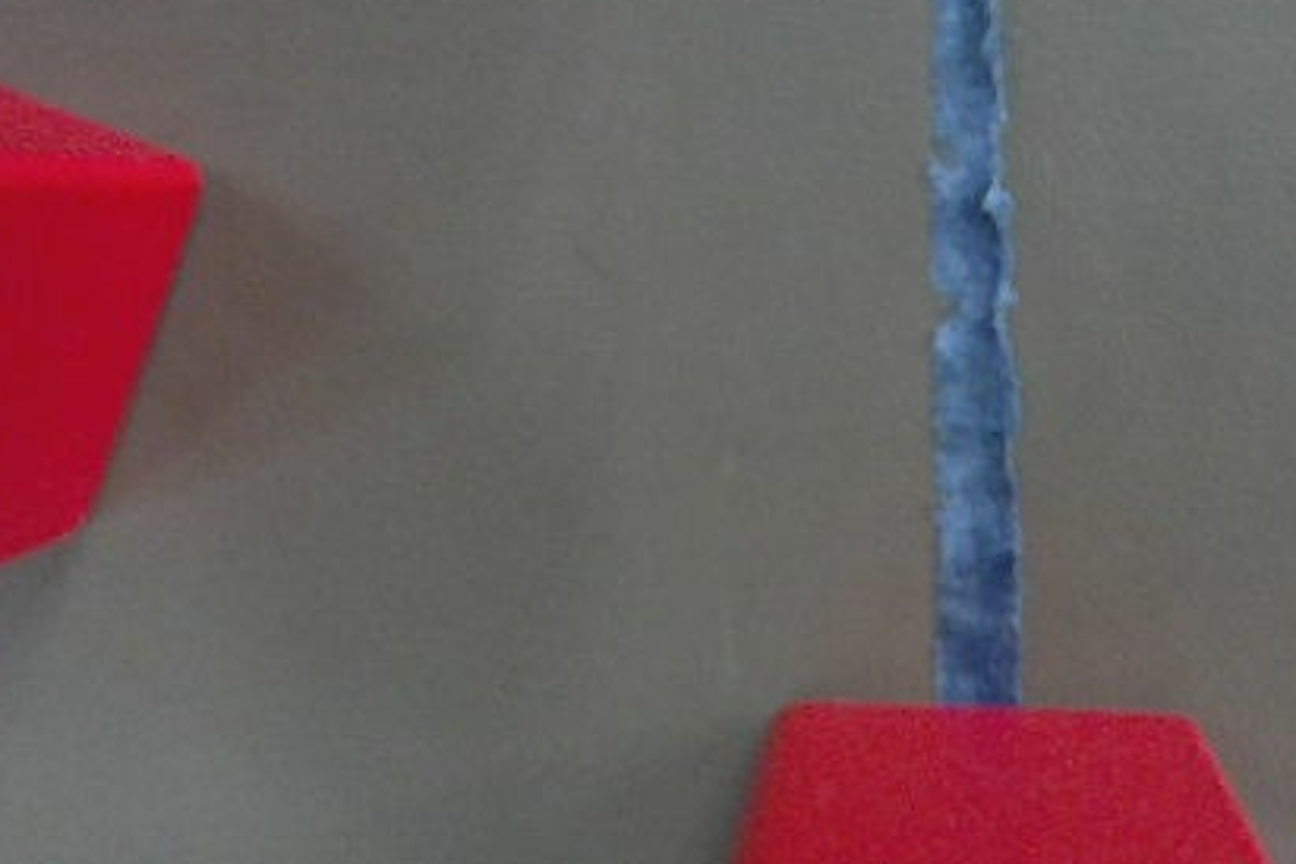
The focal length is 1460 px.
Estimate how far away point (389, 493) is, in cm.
17.9
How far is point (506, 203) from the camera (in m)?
0.18
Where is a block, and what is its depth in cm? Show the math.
Location: (928, 846)
Edges: (739, 845), (1256, 845)
Span in pixels = 1256 − 739 = 517 px
True span ≈ 4.9 cm
Distance = focal length × true span / span in pixels = 1460 × 4.9 / 517 = 13.8 cm
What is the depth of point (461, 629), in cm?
17.9
